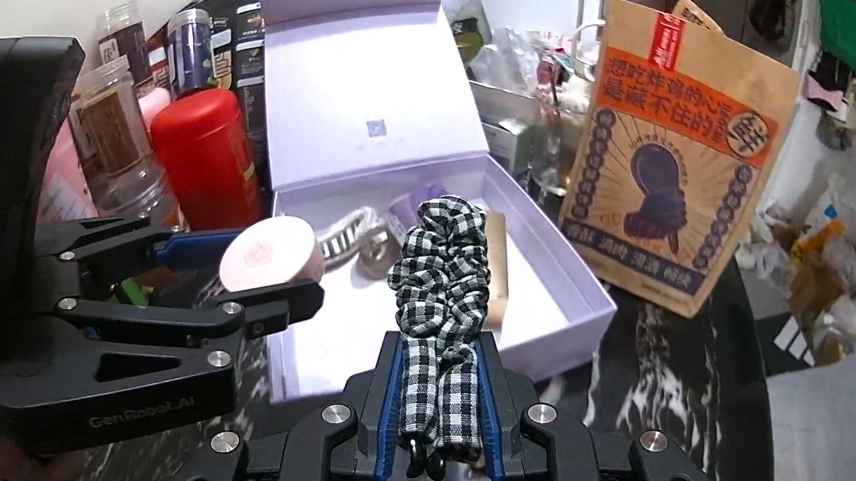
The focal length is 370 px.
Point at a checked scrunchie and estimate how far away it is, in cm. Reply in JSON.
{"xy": [441, 277], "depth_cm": 12.3}
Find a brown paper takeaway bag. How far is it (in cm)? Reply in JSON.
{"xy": [689, 114], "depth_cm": 20.2}
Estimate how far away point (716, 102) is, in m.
0.184
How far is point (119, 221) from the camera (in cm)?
13.5
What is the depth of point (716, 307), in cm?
28.8
